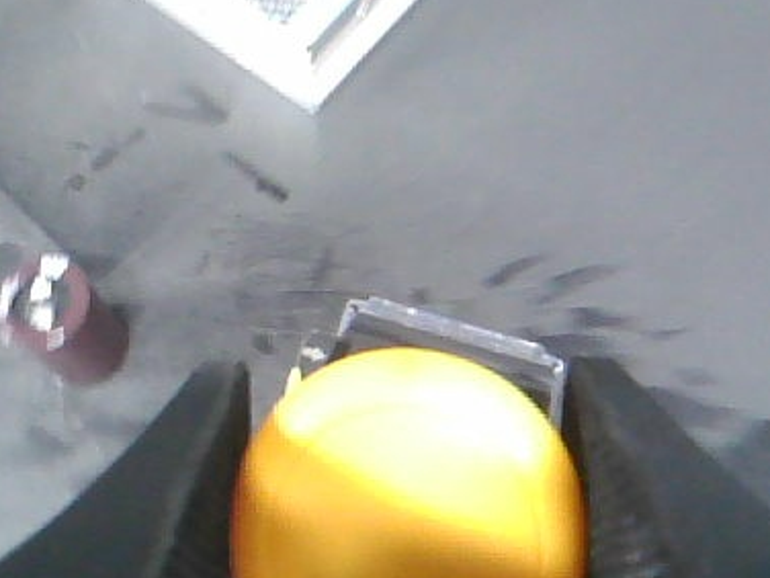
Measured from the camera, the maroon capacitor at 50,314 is 32 centimeters away.
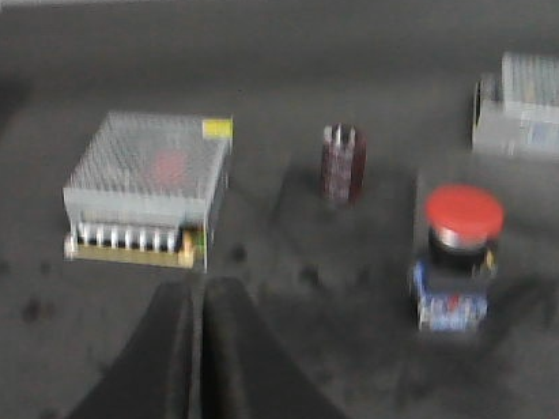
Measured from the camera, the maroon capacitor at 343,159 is 46 centimeters away.
